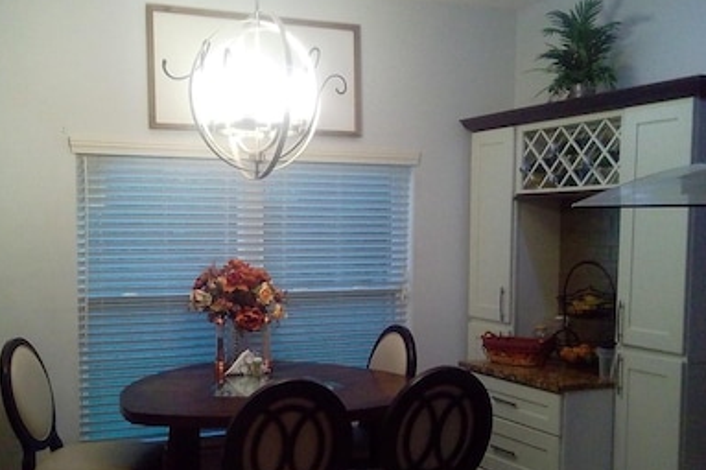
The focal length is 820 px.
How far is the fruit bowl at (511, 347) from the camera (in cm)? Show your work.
Edges: (482, 346), (550, 353)
Real size ≈ 31.1 cm
Size in pixels = √((550 - 482)² + (353 - 346)²) = 68 px
Depth = focal length · real size / size in pixels = 820 · 31.1 / 68 = 375.0 cm
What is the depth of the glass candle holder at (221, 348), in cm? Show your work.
Edges: (220, 321), (220, 384)
Real size ≈ 25.3 cm
Size in pixels = 384 - 321 = 63 px
Depth = focal length · real size / size in pixels = 820 · 25.3 / 63 = 329.3 cm
